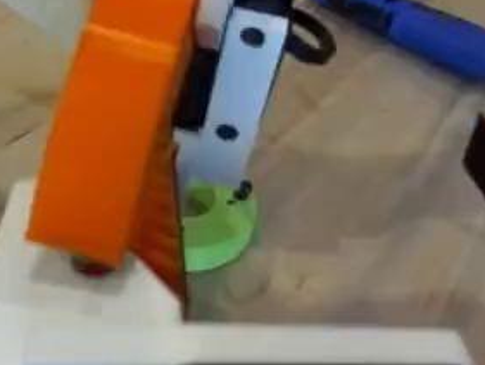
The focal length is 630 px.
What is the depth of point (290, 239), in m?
0.376
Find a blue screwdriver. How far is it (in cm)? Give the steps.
Position in the image: (435, 35)
Opposite edges: (419, 55), (439, 12)
Apparent size = √((439 - 419)² + (55 - 12)²) = 47 px
True size ≈ 4.0 cm
Depth = focal length · true size / apparent size = 630 · 4.0 / 47 = 53.6 cm
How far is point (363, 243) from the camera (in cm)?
38.0
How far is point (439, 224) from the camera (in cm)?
39.9
